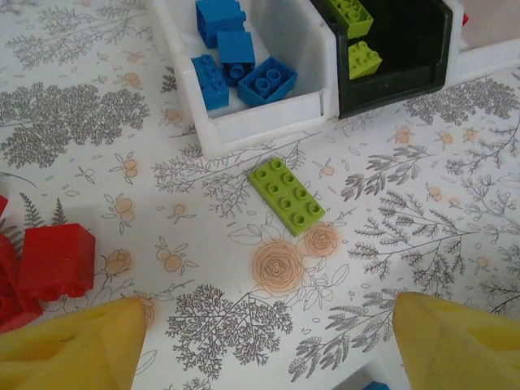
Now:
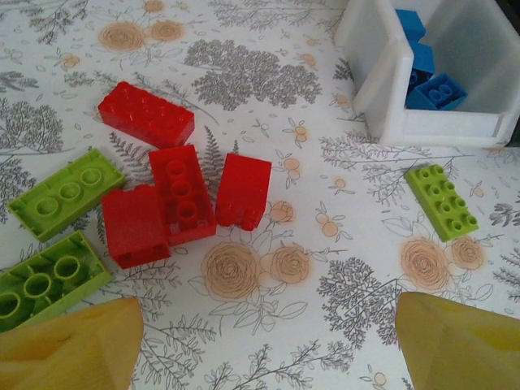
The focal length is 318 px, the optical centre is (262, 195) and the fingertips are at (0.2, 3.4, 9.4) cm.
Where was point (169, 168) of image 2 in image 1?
out of view
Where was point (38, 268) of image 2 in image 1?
out of view
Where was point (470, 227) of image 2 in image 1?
[314, 215]
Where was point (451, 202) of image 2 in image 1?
[294, 194]
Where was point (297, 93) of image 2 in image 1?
[122, 123]
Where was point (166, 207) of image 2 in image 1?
out of view
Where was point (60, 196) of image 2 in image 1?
out of view
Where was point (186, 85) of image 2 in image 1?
out of view
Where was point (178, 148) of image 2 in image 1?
out of view
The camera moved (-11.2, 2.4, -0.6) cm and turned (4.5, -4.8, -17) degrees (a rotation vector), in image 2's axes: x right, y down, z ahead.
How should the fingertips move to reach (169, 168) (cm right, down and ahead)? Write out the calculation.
Match in image 1: out of view, so can't triangulate
Depth ≈ 21.7 cm
Right of the camera = (x − centre x) × depth / focal length = (169 − 262) × 21.7 / 318 = -6.3 cm
Down from the camera = (y − centre y) × depth / focal length = (168 − 195) × 21.7 / 318 = -1.8 cm
Offset = (right, down, depth) − fingertips = (-6.3, -1.8, 21.7) − (0.2, 3.4, 9.4) = (-6.5, -5.2, 12.3) cm
If I closed now, would that point be between the fingertips? no
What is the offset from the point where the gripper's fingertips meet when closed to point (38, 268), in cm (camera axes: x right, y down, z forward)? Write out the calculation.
Match in image 1: out of view, so can't triangulate
Depth ≈ 17.9 cm
Right of the camera ≈ -12.8 cm
Down from the camera ≈ 4.1 cm
Offset = (right, down, depth) − fingertips = (-12.8, 4.1, 17.9) − (0.2, 3.4, 9.4) = (-13.0, 0.7, 8.5) cm
If I closed now, would that point be between the fingertips? no
